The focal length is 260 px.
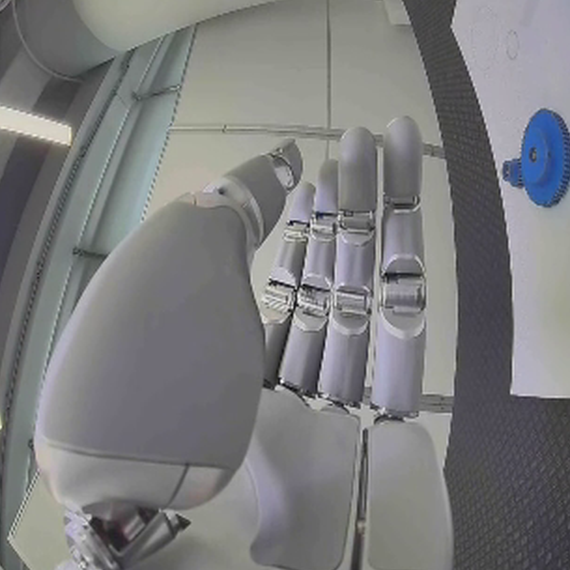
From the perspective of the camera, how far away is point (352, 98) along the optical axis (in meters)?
1.04

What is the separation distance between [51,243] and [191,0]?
60.28 inches

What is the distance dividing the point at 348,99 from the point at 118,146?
5.231 feet

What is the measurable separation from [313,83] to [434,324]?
38.91 inches

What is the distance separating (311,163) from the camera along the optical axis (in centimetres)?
101.4

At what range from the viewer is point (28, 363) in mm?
1142

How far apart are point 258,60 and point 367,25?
644 mm

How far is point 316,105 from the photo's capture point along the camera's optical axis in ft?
3.43

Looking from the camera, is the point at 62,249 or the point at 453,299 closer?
the point at 453,299

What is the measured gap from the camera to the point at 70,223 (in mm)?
1299

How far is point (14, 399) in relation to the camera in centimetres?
104.5

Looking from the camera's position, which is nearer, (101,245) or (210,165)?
(210,165)

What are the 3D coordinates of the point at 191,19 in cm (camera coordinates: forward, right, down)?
(100.5, -45.8, -116.2)

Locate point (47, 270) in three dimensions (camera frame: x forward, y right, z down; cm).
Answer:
(119.8, -155.7, -2.4)

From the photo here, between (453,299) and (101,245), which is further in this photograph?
(101,245)

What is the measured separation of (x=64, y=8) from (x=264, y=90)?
1330mm

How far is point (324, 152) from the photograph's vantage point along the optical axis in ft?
3.31

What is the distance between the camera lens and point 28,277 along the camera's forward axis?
1.06 metres

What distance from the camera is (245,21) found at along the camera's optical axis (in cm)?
114.2

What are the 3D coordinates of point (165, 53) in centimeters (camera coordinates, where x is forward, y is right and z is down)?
(160.2, -95.3, -157.4)

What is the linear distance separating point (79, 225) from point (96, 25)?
1119 mm
